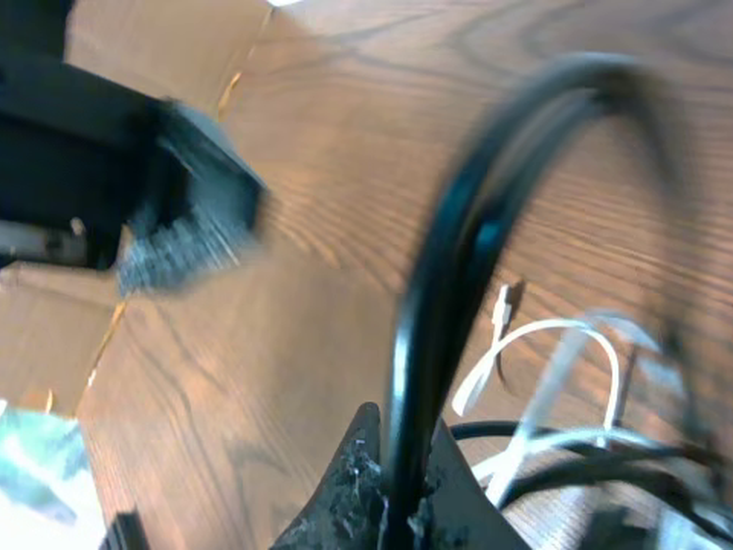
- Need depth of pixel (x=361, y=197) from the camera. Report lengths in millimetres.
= 501
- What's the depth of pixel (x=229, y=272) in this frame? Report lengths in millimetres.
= 651
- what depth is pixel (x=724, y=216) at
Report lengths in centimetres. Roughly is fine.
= 26
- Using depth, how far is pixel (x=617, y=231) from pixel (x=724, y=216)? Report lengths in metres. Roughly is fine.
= 0.06
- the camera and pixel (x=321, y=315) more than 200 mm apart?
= yes
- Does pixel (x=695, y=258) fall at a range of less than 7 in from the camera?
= no
